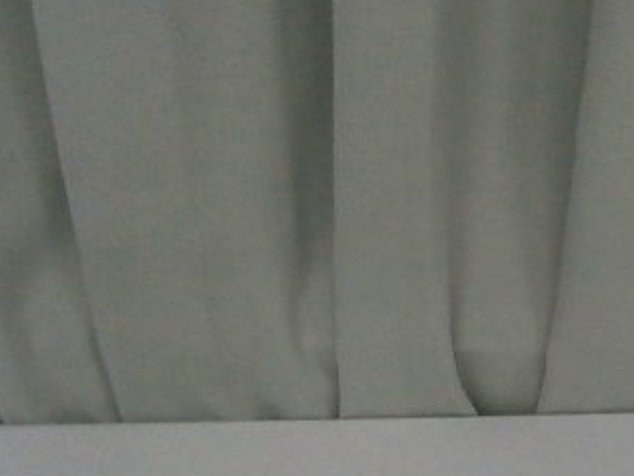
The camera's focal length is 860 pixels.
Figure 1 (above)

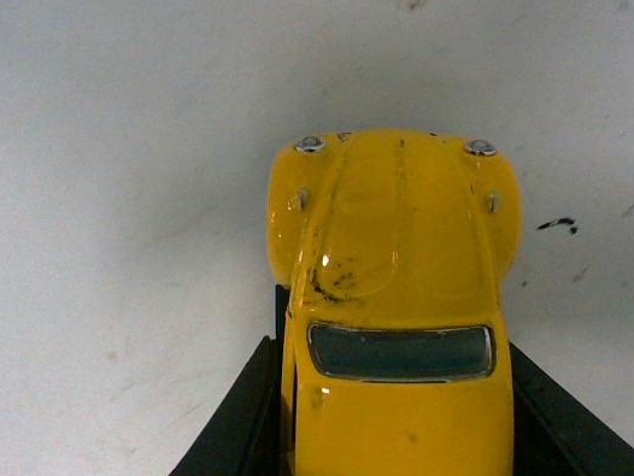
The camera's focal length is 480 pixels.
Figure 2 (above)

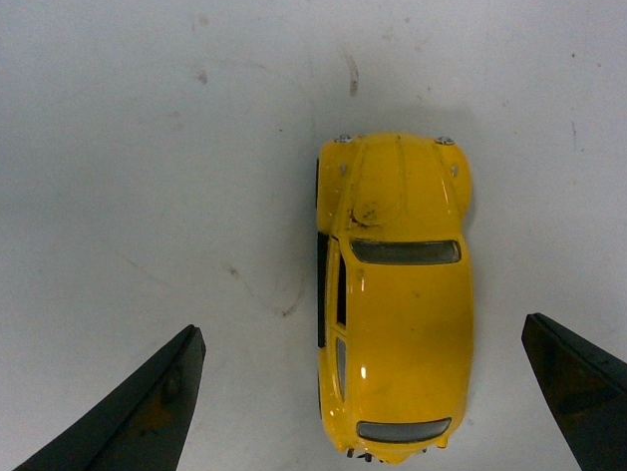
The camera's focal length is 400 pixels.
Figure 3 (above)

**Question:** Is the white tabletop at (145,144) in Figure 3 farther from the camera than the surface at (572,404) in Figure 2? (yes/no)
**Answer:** yes

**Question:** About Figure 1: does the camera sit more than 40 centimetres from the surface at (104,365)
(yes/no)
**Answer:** yes

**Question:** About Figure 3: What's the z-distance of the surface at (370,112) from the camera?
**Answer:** about 13.8 centimetres

